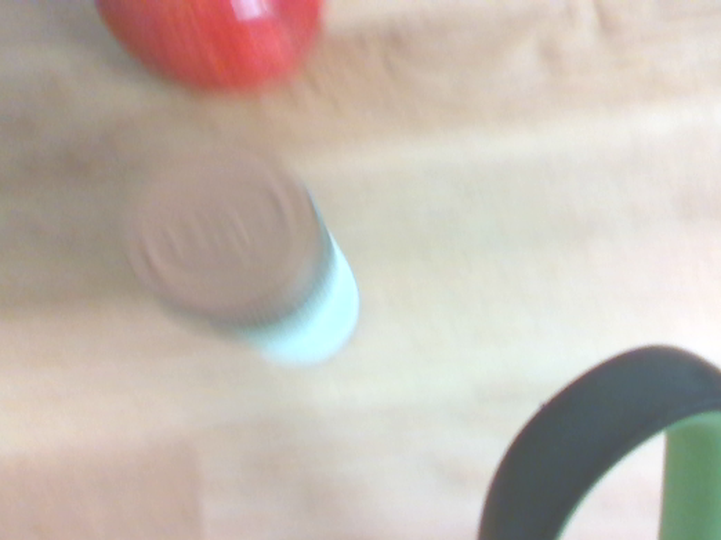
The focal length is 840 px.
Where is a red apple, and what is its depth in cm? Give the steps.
Position in the image: (216, 44)
Opposite edges: (125, 44), (311, 44)
Apparent size = 311 - 125 = 186 px
True size: about 6.5 cm
Distance = focal length * true size / apparent size = 840 * 6.5 / 186 = 29.4 cm
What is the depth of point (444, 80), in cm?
32.4
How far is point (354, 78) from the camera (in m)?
0.325
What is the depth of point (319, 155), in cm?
32.1
